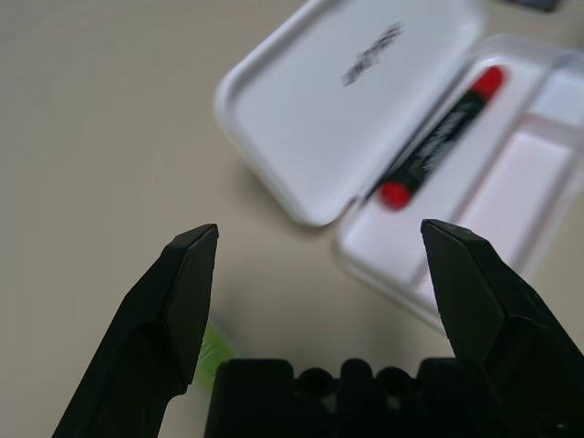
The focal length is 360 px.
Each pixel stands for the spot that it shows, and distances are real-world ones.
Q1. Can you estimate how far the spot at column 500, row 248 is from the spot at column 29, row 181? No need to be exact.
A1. About 29 cm.

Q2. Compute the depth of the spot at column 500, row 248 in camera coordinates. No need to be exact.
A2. Looks like 18 cm.

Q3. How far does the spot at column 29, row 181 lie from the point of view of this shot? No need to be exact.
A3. About 24 cm from the camera.

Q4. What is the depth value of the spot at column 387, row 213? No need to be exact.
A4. Depth: 20 cm.

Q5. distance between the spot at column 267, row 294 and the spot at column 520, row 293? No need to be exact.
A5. My estimate is 12 cm.

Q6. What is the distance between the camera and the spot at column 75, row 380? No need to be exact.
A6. The camera is 17 cm from the spot at column 75, row 380.

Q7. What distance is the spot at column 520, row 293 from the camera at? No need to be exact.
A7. I'd estimate 8 cm.

